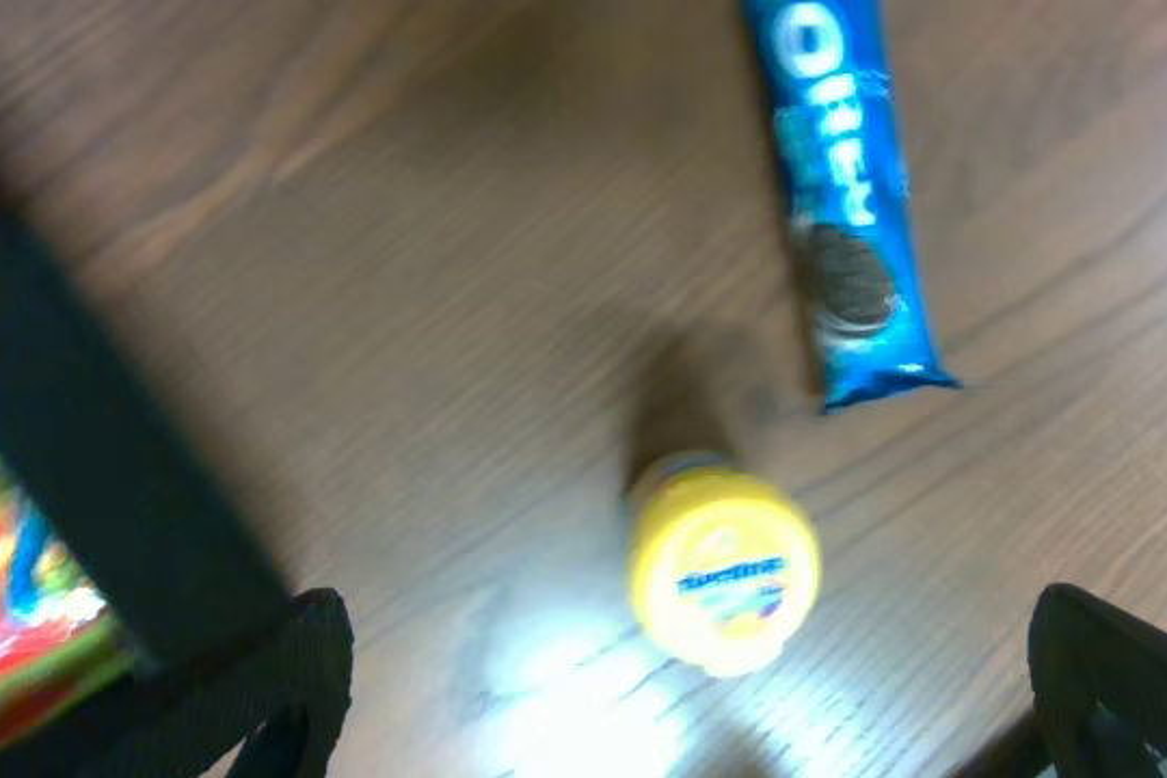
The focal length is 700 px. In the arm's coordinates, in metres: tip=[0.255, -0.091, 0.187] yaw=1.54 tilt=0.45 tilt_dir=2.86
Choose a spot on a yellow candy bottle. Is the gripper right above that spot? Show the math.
Yellow candy bottle: at (722, 547)
Where the gripper would land: (624, 470)
Offset right in the image ≈ 0.025 m
Offset up in the image ≈ -0.012 m
Image right, in the arm's axes = (cos(yaw), sin(yaw)) = (cos(1.54), sin(1.54)) = (0.031, 1.000)
Image up, in the arm's axes = (-sin(yaw), cos(yaw)) = (-1.000, 0.031)
Move = offset right * image right + offset up * image up = 0.025 * (0.031, 1.000) + (-0.012) * (-1.000, 0.031) = (0.013, 0.025) m
New position = tip + move = (0.255, -0.091) + (0.013, 0.025) = (0.268, -0.066) m
Distance to move = sqrt(0.013^2 + 0.025^2) = 0.028 m
Lined up (within 0.02 m)? 0.028 >= 0.02, so no
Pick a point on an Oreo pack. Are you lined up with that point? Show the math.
Oreo pack: at (820, 35)
Where the gripper would land: (624, 470)
Offset right in the image ≈ 0.069 m
Offset up in the image ≈ 0.165 m
Image right, in the arm's axes = (cos(yaw), sin(yaw)) = (cos(1.54), sin(1.54)) = (0.031, 1.000)
Image up, in the arm's axes = (-sin(yaw), cos(yaw)) = (-1.000, 0.031)
Move = offset right * image right + offset up * image up = 0.069 * (0.031, 1.000) + 0.165 * (-1.000, 0.031) = (-0.163, 0.074) m
New position = tip + move = (0.255, -0.091) + (-0.163, 0.074) = (0.092, -0.017) m
Distance to move = sqrt((-0.163)^2 + 0.074^2) = 0.179 m
Lined up (within 0.02 m)? 0.179 >= 0.02, so no
